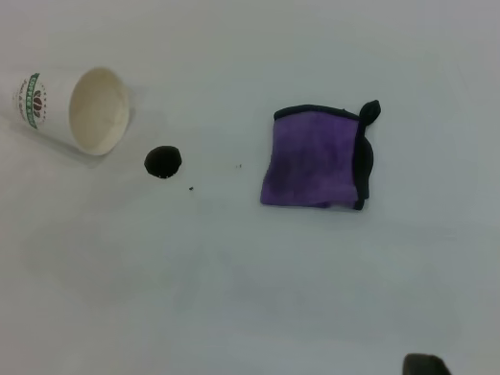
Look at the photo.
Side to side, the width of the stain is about 1.5 in.
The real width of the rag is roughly 4.1 in.
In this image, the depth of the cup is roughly 23.4 in.
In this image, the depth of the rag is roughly 23.0 in.
